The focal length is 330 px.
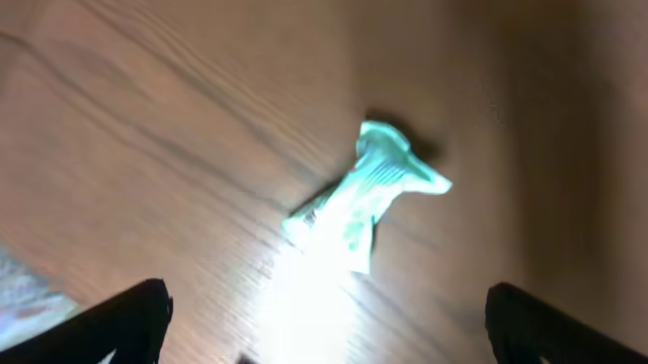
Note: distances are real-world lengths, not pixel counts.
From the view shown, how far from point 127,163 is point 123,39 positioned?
11.2 cm

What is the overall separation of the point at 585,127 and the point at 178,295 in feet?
1.268

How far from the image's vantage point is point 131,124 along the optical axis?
0.303 m

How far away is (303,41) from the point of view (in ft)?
0.914

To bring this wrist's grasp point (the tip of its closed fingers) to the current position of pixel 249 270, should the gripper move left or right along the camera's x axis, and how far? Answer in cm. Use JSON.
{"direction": "left", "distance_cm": 7.0}

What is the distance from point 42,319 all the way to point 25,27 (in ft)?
0.934

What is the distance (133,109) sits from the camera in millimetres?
301

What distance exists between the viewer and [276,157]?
0.954 ft

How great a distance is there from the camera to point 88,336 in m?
0.067

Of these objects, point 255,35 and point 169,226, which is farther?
point 169,226

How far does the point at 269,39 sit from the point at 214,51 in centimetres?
5.1

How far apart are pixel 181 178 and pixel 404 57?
0.224 meters

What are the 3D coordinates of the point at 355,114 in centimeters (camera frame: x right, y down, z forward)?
(2.5, -5.8, 28.0)

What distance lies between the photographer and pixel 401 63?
0.272 metres

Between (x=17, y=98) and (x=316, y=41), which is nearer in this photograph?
(x=316, y=41)

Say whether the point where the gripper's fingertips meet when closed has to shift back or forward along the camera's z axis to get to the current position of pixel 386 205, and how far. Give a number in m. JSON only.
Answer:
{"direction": "forward", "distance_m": 0.162}

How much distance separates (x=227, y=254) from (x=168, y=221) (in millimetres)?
64

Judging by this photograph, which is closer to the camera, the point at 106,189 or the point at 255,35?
the point at 255,35

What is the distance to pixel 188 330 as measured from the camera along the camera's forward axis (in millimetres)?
317

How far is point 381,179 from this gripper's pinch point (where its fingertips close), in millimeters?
147

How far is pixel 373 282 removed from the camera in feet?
0.960

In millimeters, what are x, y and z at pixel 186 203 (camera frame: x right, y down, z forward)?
(-129, 20, 304)

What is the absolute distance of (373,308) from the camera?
0.295 m

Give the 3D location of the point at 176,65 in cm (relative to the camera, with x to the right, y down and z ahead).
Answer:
(-13.4, -10.5, 29.2)

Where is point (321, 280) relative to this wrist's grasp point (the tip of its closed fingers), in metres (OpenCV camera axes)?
(-0.003, 0.055, 0.202)
